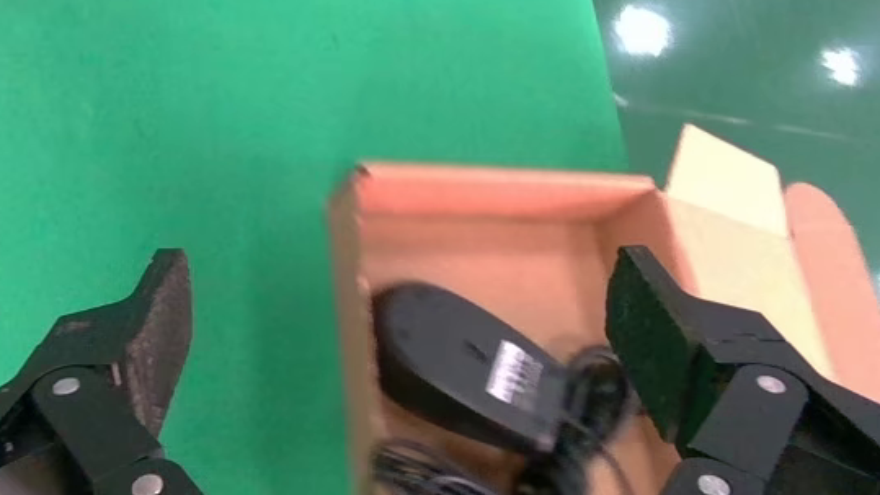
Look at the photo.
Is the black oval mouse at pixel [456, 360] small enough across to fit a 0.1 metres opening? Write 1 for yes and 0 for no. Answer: 1
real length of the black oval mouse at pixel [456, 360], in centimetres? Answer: Somewhere around 9.9 centimetres.
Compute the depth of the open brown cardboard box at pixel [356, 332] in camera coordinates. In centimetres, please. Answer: About 32.3 centimetres.
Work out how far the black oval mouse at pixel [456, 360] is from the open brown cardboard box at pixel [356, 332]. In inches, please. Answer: About 1.8 inches, straight-line.
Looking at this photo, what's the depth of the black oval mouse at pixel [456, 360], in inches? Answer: About 12.7 inches.
